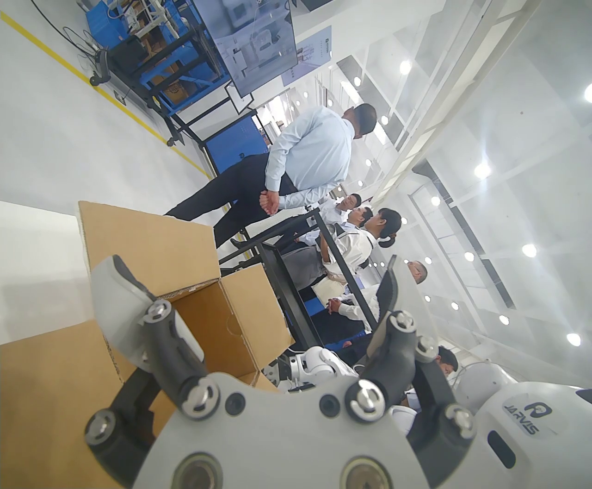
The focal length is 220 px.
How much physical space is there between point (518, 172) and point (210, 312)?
566.6cm

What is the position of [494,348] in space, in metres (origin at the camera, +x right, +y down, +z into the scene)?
(5.017, 2.373, 4.916)

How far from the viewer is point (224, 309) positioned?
0.510 m

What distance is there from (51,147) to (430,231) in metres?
7.347

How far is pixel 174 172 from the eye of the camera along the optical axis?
2311mm

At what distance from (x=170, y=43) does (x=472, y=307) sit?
790.9 centimetres

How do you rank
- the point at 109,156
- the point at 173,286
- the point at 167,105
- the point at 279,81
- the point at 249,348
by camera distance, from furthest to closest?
the point at 279,81 → the point at 167,105 → the point at 109,156 → the point at 249,348 → the point at 173,286

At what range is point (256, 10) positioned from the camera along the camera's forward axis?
1800 millimetres

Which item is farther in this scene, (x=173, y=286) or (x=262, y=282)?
(x=262, y=282)

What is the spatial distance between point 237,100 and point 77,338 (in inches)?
128.80

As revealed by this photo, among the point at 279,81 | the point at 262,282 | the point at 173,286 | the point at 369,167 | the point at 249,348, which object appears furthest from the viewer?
the point at 369,167

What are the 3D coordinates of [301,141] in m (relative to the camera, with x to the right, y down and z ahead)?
(0.110, -0.636, 1.310)

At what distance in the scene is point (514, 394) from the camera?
33.2cm

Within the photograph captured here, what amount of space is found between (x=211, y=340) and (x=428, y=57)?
5713mm

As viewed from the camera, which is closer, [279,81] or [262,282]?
[262,282]

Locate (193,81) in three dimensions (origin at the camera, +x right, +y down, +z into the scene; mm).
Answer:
(-1122, -2077, 2656)

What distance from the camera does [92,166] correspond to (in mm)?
1296

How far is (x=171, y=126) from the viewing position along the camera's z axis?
2.619 m

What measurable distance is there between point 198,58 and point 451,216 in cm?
602.3

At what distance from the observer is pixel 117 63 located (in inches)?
74.04

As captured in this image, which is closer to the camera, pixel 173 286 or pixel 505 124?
pixel 173 286

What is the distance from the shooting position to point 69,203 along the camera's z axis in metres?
1.049

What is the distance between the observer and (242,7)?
1.733 m
